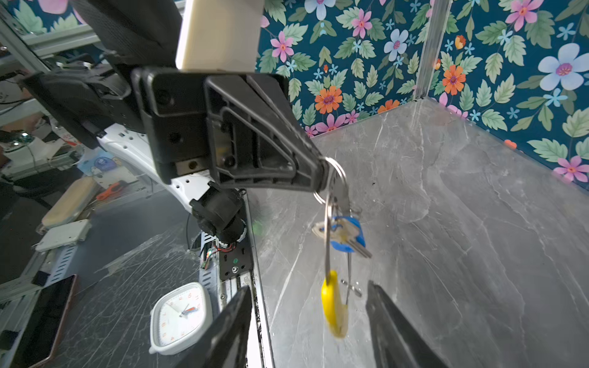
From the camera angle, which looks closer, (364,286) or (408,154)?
(364,286)

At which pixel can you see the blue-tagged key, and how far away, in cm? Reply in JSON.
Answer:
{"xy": [346, 234], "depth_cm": 10.4}

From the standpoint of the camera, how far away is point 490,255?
39.2 cm

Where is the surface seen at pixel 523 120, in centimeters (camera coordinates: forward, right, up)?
(54.0, 56.0, 13.9)

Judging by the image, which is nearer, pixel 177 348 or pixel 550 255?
pixel 177 348

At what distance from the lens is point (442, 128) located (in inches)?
25.51

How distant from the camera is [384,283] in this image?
389 mm

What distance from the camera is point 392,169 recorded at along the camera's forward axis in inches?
22.41

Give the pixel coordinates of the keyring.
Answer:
(327, 244)

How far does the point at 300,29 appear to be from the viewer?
573 mm

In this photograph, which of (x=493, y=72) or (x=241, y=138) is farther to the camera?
(x=493, y=72)

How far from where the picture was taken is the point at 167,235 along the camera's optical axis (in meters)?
0.53

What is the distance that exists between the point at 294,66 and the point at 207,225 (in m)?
0.49

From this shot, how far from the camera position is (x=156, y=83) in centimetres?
9.9

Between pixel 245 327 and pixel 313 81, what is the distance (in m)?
0.69

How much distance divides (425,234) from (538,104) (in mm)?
424

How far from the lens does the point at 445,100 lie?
742 millimetres

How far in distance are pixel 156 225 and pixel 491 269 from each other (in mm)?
763

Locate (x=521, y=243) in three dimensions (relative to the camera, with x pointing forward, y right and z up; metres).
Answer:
(0.398, 0.408, -0.120)
